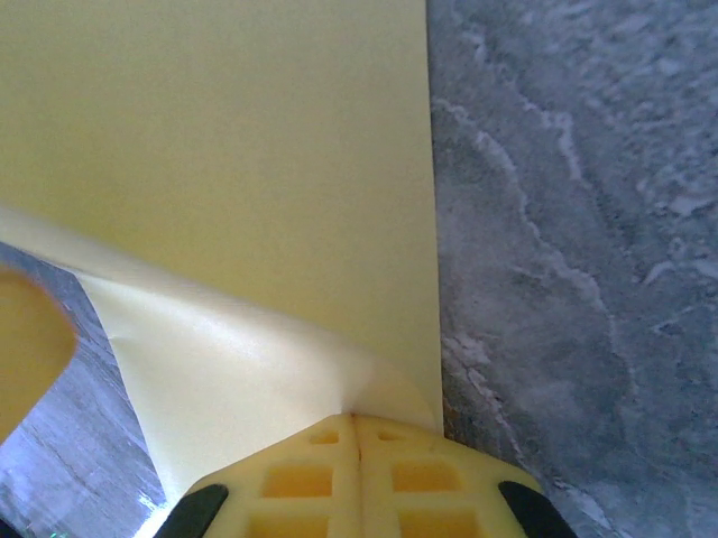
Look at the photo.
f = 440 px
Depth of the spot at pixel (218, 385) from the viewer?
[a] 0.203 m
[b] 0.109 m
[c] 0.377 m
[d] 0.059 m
b

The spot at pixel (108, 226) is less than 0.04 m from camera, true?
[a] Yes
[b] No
b

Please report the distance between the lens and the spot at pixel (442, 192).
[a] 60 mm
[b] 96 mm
a

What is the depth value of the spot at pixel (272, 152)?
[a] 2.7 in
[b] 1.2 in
a

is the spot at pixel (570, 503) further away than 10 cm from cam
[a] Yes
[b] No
b

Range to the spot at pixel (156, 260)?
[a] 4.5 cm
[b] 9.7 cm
b

